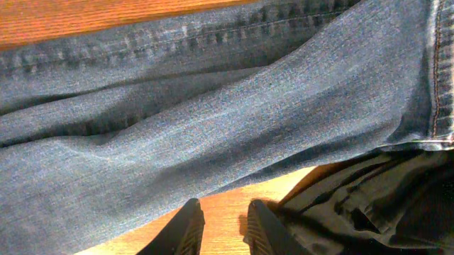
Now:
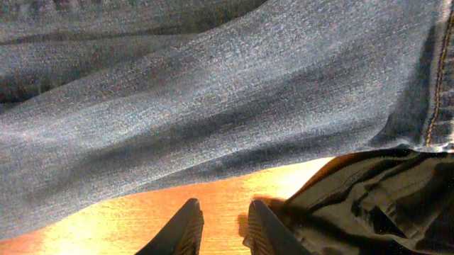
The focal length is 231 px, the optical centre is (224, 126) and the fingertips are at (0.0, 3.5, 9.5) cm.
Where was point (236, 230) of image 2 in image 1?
[237, 231]
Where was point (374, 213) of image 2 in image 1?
[354, 213]
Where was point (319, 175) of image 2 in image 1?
[307, 182]
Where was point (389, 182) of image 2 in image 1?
[367, 184]
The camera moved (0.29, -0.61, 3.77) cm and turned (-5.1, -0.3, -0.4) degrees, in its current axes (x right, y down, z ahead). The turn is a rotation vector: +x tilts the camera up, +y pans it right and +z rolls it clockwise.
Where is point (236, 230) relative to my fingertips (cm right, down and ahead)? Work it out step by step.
Match in image 1: (237, 231)
Lens distortion: small
Corrected for the turn = (237, 231) rotated by (5.1, 0.3, 0.4) degrees = (237, 207)
Shift in y = 207 − 230 = -23 px
Pixels from centre = 207 − 126 = 81 px
Depth = (focal length × move down − pixels from centre × move ahead) ÷ shift = (231 × (-0.61) − 81 × 3.77) ÷ (-23) = (-140.91 − 305.37) ÷ (-23) = -446.28 ÷ (-23) = 19.4 cm
Right of the camera = (x − centre x) × depth ÷ focal length = (236 − 224) × 19.4 ÷ 231 = 1.0 cm
Down from the camera = (y − centre y) × depth ÷ focal length = (230 − 126) × 19.4 ÷ 231 = 8.7 cm
Offset = (right, down, depth) − fingertips = (1.0, 8.7, 19.4) − (0.0, 3.5, 9.5) = (1.0, 5.2, 9.9) cm
Between the fingers? no
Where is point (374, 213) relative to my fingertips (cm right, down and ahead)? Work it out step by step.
Match in image 1: (354, 213)
Lens distortion: small
Corrected for the turn = (354, 213) rotated by (5.1, 0.3, 0.4) degrees = (351, 191)
Shift in x = 351 − 374 = -23 px
Pixels from centre = 351 − 224 = 127 px
Depth = (focal length × move right − pixels from centre × move ahead) ÷ shift = (231 × 0.29 − 127 × 3.77) ÷ (-23) = (66.99 − 478.79) ÷ (-23) = -411.8 ÷ (-23) = 17.9 cm
Right of the camera = (x − centre x) × depth ÷ focal length = (374 − 224) × 17.9 ÷ 231 = 11.6 cm
Down from the camera = (y − centre y) × depth ÷ focal length = (213 − 126) × 17.9 ÷ 231 = 6.7 cm
Offset = (right, down, depth) − fingertips = (11.6, 6.7, 17.9) − (0.0, 3.5, 9.5) = (11.6, 3.2, 8.4) cm
Between the fingers? no
